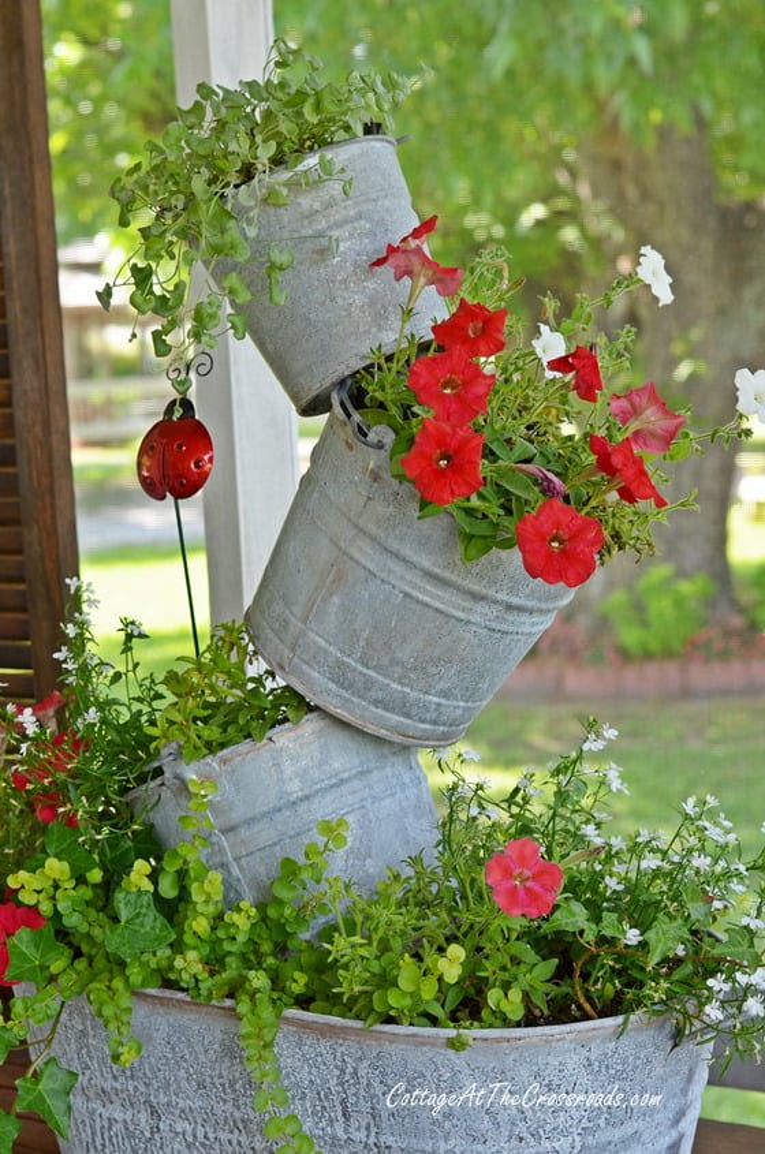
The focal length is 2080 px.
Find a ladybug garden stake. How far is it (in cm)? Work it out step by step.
Position in the image: (176, 469)
Opposite edges: (176, 387), (198, 654)
Apparent size = √((198 − 176)² + (654 − 387)²) = 268 px
Physical size ≈ 25.0 cm
Distance = focal length × physical size ÷ apparent size = 2080 × 25.0 ÷ 268 = 194.0 cm
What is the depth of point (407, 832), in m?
1.893
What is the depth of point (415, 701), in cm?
182.0
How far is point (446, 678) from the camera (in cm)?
181.5
